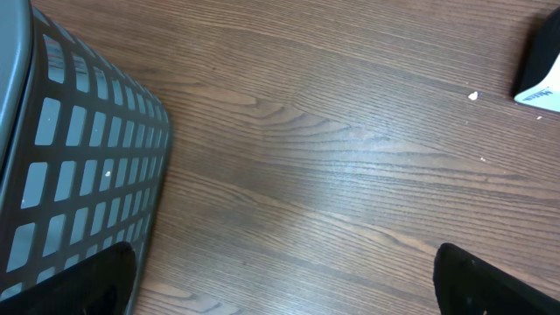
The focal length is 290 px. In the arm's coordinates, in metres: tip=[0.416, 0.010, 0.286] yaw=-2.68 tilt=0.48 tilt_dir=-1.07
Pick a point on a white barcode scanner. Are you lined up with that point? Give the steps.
White barcode scanner: pixel (539, 87)
Spot straight below the gripper: (285, 187)
Offset right in the picture ≈ 0.294 m
Offset up in the picture ≈ 0.123 m
Picture right, in the arm's axes = (cos(yaw), sin(yaw)) = (cos(-2.68), sin(-2.68)) = (-0.895, -0.445)
Picture up, in the arm's axes = (-sin(yaw), cos(yaw)) = (0.445, -0.895)
Move = offset right × picture right + offset up × picture up = 0.294 × (-0.895, -0.445) + 0.123 × (0.445, -0.895) = (-0.208, -0.241) m
Target = tip + move = (0.416, 0.010) + (-0.208, -0.241) = (0.208, -0.231) m
Distance to move = √((-0.208)² + (-0.241)²) = 0.318 m
Lined up (within 0.02 m)? 0.318 ≥ 0.02, so no
